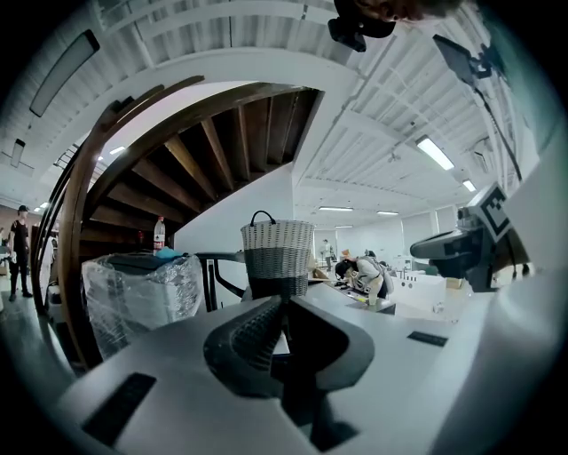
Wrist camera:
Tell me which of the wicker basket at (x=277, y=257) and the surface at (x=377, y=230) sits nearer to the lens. The wicker basket at (x=277, y=257), I think.
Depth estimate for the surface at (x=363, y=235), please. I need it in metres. The depth is 4.984 metres.
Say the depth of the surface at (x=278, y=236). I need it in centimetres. Close to 64.4 centimetres.
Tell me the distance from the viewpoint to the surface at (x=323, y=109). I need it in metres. 1.001 metres from the camera.
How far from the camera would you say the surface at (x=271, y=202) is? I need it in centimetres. Around 200.3 centimetres.
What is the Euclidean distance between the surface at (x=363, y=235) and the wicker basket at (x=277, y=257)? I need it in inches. That's roughly 215.5 inches.
